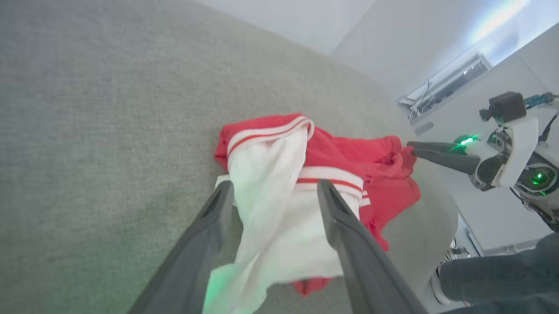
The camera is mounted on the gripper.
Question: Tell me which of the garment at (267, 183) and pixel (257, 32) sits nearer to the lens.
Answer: The garment at (267, 183).

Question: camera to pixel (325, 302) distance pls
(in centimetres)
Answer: Approx. 18.0 centimetres.

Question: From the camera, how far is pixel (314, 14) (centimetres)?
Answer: Approx. 60.5 centimetres.

